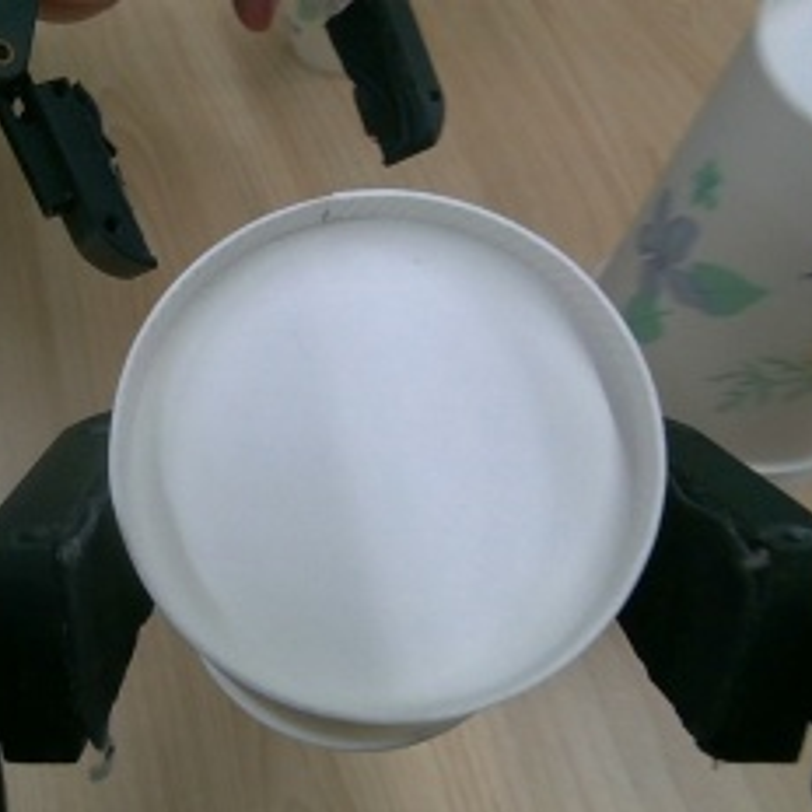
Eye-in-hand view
Ignore everything else; how wide is the paper cup at (390, 463)? (Unit: cm) No need to be exact.
Answer: 5 cm.
Say the depth of the paper cup at (390, 463). (Unit: cm) No need to be exact.
Answer: 7 cm.
